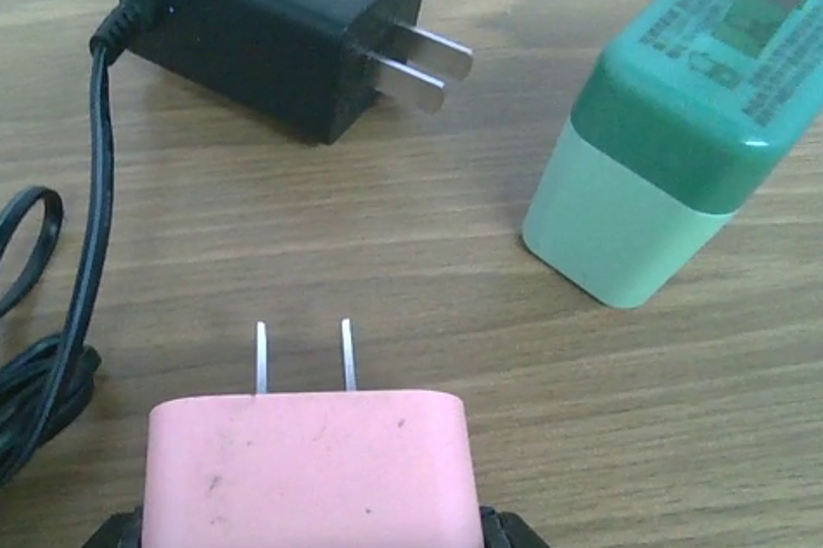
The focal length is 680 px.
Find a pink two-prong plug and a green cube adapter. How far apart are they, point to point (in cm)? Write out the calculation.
Pink two-prong plug: at (310, 543), depth ~ 7.5 cm
Green cube adapter: at (690, 121), depth ~ 8.4 cm
Difference in the image plane ~ 6.8 cm
Depth difference = 8.4 - 7.5 = 0.9 cm
Total distance = sqrt(difference in the image plane**2 + depth difference**2) = sqrt(6.8**2 + 0.9**2) = 6.9 cm
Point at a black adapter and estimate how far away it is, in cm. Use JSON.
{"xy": [267, 7], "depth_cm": 11.3}
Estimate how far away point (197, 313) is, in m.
0.12
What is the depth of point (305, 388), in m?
0.11
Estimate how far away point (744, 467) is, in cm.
10.7
